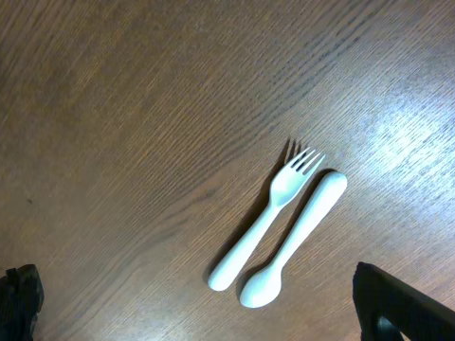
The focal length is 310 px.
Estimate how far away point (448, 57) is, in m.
0.226
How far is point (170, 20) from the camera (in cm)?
21.7
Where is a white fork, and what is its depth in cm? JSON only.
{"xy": [288, 183], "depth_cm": 25.5}
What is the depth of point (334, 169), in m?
0.257
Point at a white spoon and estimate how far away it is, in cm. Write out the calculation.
Position in the image: (263, 285)
Endpoints: (248, 307), (344, 175)
Size in the image = √((344 - 248)² + (307 - 175)²) = 163 px
Real size ≈ 15.5 cm
Depth = focal length · real size / size in the image = 310 · 15.5 / 163 = 29.5 cm
